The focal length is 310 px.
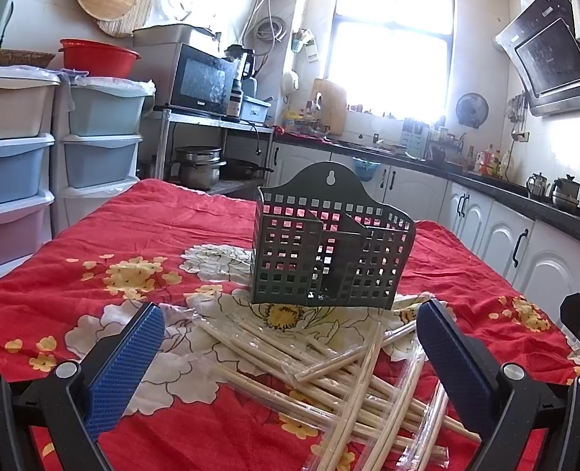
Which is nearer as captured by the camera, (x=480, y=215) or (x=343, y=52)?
(x=480, y=215)

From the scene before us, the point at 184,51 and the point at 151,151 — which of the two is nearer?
the point at 184,51

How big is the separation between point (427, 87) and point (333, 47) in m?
0.922

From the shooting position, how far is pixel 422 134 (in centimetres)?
231.8

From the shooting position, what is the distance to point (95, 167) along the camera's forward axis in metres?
0.809

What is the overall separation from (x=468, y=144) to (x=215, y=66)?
2.076 meters

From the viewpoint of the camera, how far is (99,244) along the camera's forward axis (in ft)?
1.233

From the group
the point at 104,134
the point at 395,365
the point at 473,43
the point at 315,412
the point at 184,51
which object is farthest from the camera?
the point at 473,43

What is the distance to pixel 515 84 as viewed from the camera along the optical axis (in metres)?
1.837

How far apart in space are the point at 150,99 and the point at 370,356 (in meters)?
1.090

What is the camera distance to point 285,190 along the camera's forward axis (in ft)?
1.204

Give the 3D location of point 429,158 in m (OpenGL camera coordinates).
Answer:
(1.125, 0.611, -2.256)

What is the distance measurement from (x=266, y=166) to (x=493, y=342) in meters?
1.987

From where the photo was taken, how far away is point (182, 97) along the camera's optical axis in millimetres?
1067

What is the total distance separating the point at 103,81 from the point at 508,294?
3.599 feet

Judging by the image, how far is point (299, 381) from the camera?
0.220m

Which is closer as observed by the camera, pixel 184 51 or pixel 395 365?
pixel 395 365

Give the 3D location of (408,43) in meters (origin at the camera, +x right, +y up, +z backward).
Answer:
(1.079, 1.713, -2.245)

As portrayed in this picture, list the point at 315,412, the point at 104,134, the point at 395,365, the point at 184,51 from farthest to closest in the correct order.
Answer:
the point at 184,51
the point at 104,134
the point at 395,365
the point at 315,412

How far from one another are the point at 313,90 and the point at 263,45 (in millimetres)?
591

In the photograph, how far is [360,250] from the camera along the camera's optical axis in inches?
12.98

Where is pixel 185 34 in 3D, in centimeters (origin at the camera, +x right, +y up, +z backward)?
(-41.0, 79.0, -97.9)

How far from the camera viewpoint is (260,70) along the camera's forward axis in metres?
2.230
